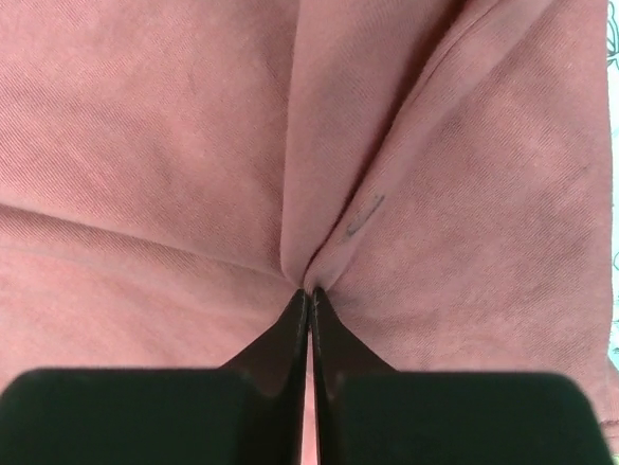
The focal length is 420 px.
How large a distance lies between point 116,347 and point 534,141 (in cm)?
17.0

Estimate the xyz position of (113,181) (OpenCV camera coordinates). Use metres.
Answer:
(-0.059, -0.015, 0.126)

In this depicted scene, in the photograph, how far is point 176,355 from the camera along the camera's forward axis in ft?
0.56

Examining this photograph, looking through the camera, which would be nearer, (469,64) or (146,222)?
(469,64)

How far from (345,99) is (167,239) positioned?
0.07 meters

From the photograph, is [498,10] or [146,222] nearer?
[498,10]

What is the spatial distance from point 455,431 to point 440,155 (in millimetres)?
101

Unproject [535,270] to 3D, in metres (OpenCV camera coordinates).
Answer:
(0.074, 0.012, 0.133)

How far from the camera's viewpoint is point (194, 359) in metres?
0.17

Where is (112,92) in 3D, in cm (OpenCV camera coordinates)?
(-5.5, -3.9, 11.8)

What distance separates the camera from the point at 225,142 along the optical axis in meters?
0.12

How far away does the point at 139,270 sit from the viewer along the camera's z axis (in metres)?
0.14

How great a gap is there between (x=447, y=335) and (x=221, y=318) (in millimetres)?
85

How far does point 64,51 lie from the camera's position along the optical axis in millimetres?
113

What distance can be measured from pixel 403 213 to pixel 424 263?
0.02 meters

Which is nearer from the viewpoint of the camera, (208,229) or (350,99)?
(350,99)

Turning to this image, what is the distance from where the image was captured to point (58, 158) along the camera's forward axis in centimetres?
12.3

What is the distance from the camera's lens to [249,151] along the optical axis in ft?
0.41

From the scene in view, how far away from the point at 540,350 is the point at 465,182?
0.07m

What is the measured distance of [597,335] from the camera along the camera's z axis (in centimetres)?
14.3

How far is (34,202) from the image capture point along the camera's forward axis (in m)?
0.12
